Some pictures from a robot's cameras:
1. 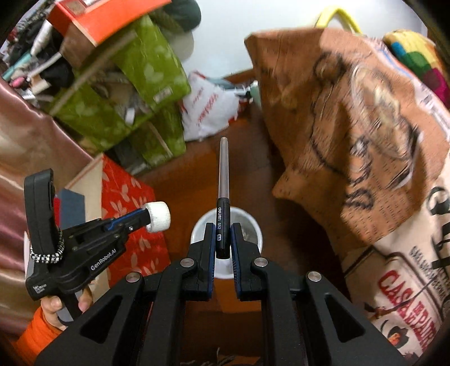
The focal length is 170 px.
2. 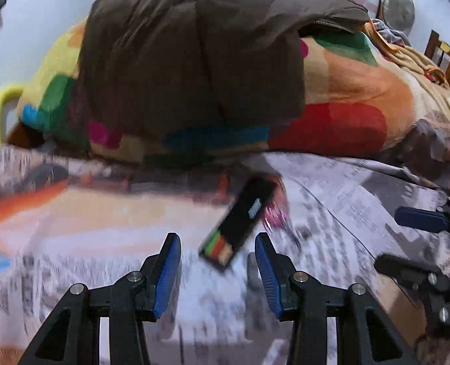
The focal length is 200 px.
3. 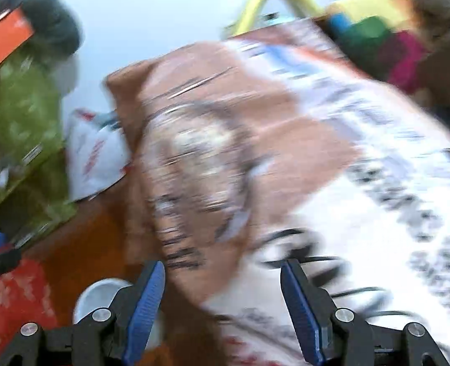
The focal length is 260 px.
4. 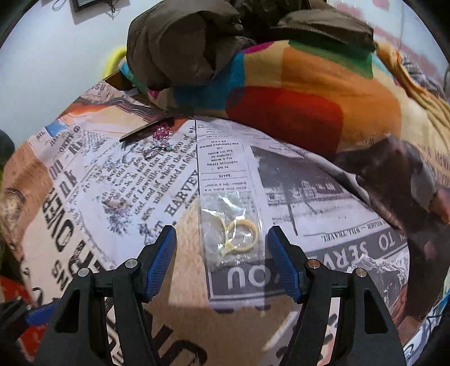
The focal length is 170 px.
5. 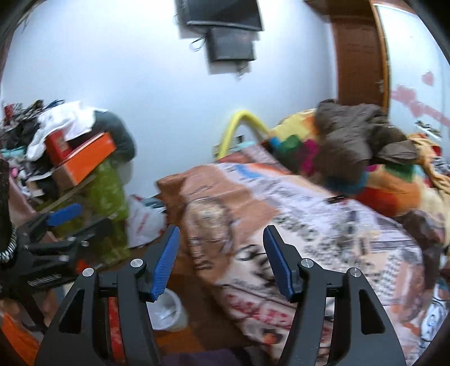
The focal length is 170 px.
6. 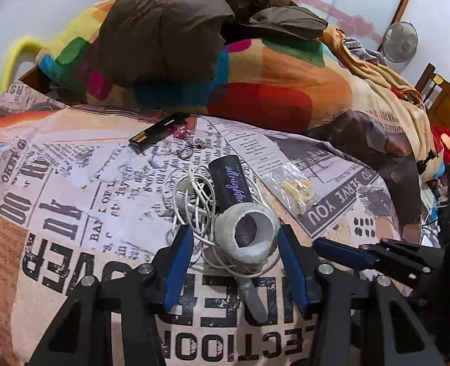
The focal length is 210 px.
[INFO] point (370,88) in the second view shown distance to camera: 0.203 m
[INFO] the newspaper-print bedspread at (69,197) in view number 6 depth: 0.157 m
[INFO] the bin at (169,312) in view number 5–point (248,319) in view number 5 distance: 0.534 m
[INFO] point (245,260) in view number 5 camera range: 0.367 m
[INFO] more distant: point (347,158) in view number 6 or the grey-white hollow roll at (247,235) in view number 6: Point (347,158) in view number 6
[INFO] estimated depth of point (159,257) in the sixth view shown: 0.089 m
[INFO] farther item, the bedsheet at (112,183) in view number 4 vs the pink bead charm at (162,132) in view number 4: The pink bead charm
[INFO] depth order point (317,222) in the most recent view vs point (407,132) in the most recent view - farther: Point (407,132) in the most recent view
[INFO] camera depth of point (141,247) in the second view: 0.139 m
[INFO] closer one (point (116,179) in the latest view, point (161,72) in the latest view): Point (116,179) in the latest view
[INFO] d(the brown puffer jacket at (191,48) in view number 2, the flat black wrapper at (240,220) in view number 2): 0.118 m
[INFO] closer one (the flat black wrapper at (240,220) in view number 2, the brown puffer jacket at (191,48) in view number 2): The brown puffer jacket
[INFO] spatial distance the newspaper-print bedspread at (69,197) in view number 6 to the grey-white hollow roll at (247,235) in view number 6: 0.171 m
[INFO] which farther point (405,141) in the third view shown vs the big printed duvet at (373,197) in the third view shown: Point (405,141) in the third view shown
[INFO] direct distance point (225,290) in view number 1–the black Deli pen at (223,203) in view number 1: 0.529 m
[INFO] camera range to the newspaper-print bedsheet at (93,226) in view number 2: 0.147 m
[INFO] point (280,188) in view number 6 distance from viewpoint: 0.208 m
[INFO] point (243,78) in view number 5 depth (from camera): 1.259 m
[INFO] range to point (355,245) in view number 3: 0.211 m
